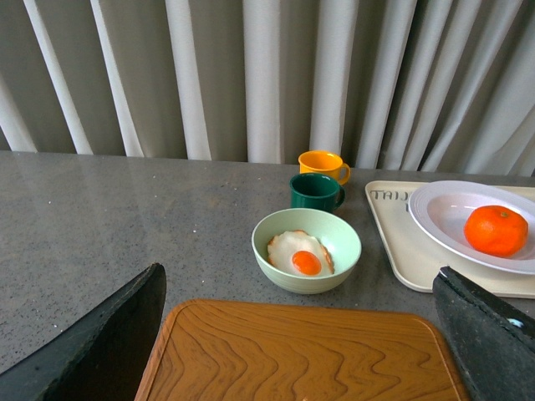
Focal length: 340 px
In terms of distance to the camera, between the wooden board seen at (220,350) and the fried egg the larger belongs to the fried egg.
Between the pale green bowl and the plate, the lens is nearest to the pale green bowl.
The real width of the pale green bowl is roughly 12cm.
